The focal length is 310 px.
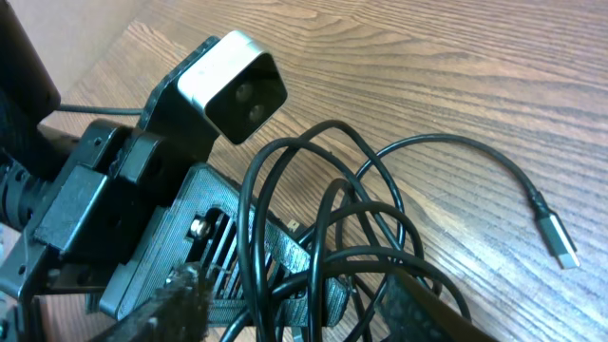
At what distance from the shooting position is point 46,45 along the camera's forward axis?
23.27 inches

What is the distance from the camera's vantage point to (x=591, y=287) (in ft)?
0.524

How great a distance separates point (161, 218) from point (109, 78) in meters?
0.587

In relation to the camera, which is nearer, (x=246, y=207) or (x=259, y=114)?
(x=246, y=207)

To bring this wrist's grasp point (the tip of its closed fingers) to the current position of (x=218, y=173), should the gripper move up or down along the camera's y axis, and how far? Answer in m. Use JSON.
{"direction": "up", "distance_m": 0.033}

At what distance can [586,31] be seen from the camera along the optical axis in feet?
0.700

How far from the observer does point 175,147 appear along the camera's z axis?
0.116 metres

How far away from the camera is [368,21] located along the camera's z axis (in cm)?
31.8

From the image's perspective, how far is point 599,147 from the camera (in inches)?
7.18

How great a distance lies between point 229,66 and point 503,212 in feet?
0.599

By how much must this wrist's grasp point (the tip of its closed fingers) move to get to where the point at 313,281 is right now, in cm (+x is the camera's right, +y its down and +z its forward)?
(0.4, 0.3, 0.9)

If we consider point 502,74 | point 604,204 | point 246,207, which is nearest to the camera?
point 246,207

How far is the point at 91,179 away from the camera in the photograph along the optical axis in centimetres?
10.3

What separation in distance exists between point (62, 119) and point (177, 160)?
25.75 inches

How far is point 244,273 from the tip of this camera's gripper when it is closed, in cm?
2.1

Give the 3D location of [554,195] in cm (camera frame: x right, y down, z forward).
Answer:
(15.2, 1.5, 18.3)

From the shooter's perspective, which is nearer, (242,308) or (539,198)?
(242,308)

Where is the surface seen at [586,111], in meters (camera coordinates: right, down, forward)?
(0.180, -0.037, 0.193)

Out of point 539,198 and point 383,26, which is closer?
point 539,198

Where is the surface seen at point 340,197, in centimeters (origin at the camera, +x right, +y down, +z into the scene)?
(3.2, 2.2, 24.9)

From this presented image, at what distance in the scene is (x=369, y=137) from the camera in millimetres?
260

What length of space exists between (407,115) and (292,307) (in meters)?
0.191

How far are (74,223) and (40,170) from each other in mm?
60

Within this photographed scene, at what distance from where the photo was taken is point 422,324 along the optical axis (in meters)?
0.068

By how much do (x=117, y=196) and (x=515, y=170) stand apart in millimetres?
219

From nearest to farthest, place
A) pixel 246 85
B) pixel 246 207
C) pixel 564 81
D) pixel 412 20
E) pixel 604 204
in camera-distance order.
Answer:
pixel 246 207 < pixel 246 85 < pixel 604 204 < pixel 564 81 < pixel 412 20

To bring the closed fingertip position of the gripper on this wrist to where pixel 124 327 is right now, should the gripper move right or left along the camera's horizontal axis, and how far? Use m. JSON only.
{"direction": "left", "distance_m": 0.034}
